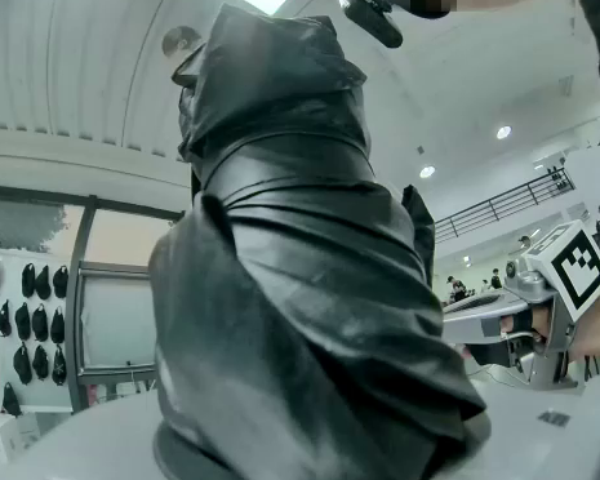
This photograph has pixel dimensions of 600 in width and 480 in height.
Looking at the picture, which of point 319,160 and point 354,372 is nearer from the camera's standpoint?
point 354,372

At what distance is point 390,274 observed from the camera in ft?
0.191

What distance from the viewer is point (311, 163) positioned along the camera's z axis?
8.7cm

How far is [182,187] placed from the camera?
1.830 metres

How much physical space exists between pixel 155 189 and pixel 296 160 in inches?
84.02

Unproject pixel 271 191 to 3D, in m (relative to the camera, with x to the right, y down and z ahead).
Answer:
(-0.012, -0.020, 0.081)

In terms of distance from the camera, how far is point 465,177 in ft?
17.328

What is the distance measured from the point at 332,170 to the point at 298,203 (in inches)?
1.00

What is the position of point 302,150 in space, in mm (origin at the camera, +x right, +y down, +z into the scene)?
(1, -42, 89)

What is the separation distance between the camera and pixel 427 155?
15.429 ft

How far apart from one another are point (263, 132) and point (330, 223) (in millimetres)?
65

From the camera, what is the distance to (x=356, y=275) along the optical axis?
59 millimetres

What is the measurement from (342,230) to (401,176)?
21.842 ft

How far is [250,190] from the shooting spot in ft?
0.277

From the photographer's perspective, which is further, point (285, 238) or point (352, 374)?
point (285, 238)

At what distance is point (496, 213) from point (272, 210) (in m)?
7.769

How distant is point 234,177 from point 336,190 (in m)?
0.050

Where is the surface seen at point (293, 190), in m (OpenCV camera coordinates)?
(-0.003, -0.020, 0.080)

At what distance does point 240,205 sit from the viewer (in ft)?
0.271

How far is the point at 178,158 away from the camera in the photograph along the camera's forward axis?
178.7cm
